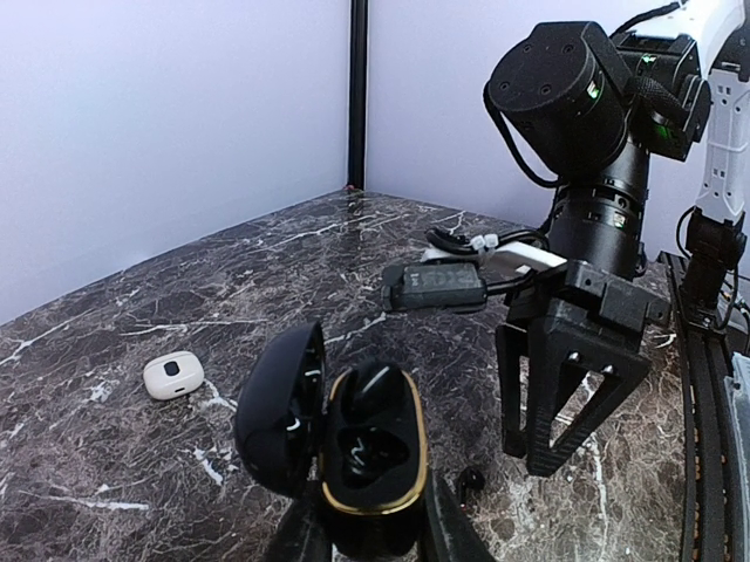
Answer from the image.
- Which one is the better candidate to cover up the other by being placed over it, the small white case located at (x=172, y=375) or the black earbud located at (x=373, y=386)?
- the small white case
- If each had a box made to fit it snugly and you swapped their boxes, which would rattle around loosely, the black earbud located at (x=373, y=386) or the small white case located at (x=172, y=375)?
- the black earbud
